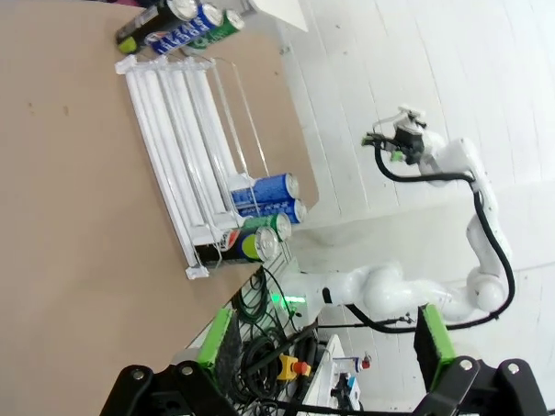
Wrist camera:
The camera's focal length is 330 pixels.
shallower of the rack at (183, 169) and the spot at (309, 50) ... The rack at (183, 169).
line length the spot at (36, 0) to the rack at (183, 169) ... 38.3 cm.
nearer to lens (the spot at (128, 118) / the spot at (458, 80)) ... The spot at (128, 118).
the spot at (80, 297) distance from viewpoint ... 36.3 cm.
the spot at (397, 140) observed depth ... 78.9 cm.
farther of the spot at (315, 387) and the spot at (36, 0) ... The spot at (315, 387).
